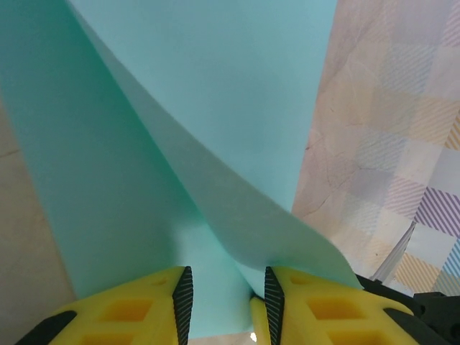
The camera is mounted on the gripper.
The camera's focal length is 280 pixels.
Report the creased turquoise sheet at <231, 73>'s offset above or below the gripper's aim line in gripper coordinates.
Up by 6.2cm.
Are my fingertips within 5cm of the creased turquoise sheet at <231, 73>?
Nope.
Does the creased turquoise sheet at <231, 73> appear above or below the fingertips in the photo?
Above.
